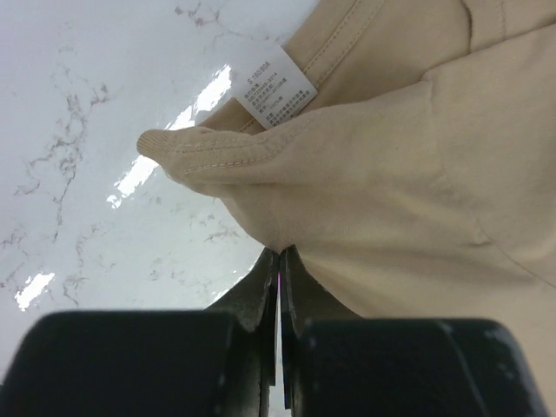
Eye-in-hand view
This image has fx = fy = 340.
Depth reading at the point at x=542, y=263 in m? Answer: 0.205
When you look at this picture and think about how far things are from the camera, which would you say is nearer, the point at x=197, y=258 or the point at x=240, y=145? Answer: point at x=240, y=145
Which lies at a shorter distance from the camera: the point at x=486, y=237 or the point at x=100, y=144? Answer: point at x=100, y=144
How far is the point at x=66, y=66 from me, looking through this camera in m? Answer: 0.161
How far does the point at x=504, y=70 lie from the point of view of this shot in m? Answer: 0.174
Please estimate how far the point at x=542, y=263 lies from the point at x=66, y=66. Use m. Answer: 0.284
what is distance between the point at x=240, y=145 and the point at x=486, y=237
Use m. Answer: 0.159
